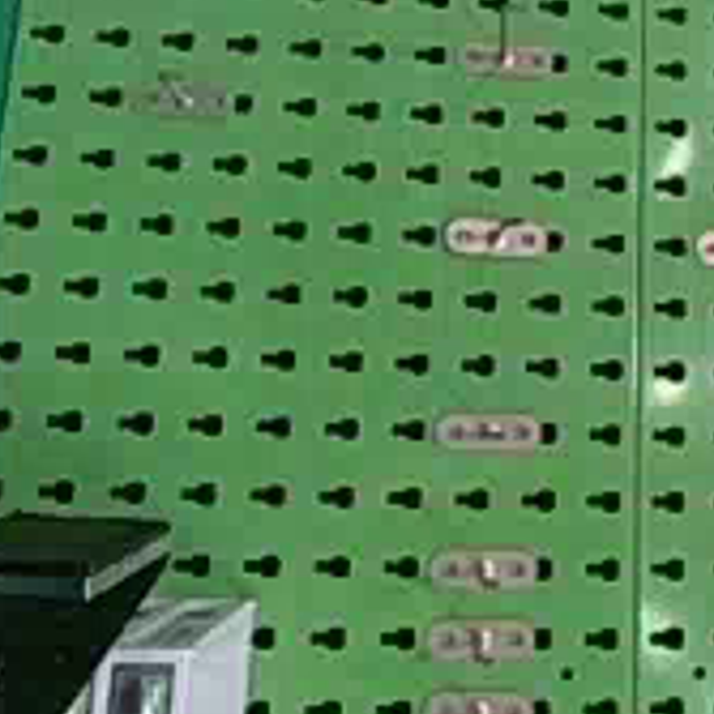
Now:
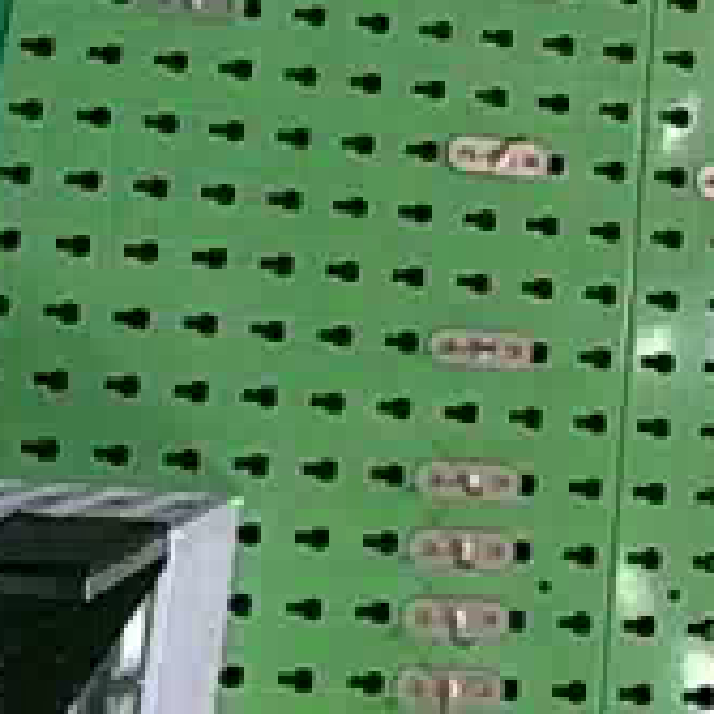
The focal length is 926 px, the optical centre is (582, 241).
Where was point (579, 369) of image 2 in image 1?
[590, 447]
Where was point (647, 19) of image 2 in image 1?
[637, 89]
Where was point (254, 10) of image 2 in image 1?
[245, 105]
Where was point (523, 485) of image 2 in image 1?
[540, 570]
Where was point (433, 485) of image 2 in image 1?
[449, 575]
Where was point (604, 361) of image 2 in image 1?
[615, 437]
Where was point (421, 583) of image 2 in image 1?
[440, 678]
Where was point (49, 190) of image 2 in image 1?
[47, 299]
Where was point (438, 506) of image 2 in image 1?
[454, 597]
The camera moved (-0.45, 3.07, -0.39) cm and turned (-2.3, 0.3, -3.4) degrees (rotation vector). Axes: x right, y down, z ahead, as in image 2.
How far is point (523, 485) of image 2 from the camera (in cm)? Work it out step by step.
In image 1: (540, 570)
Lens distortion: small
With the camera's turn undone = (540, 570) rotated by (2.3, -0.3, 3.4) degrees = (518, 526)
Parallax in y = 526 - 485 = 41 px
Pixels from centre = 526 - 241 = 285 px
Depth = (focal length * move down - pixels from centre * move ahead) / parallax = (926 * 3.07 - 285 * (-0.39)) / 41 = (2842.82 - (-111.15)) / 41 = 2953.97 / 41 = 72.0 cm
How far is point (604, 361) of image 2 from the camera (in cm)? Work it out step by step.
In image 1: (615, 437)
Lens distortion: small
With the camera's turn undone = (615, 437) rotated by (2.3, -0.3, 3.4) degrees = (599, 400)
Parallax in y = 400 - 361 = 39 px
Pixels from centre = 400 - 241 = 159 px
Depth = (focal length * move down - pixels from centre * move ahead) / parallax = (926 * 3.07 - 159 * (-0.39)) / 39 = (2842.82 - (-62.01)) / 39 = 2904.83 / 39 = 74.5 cm
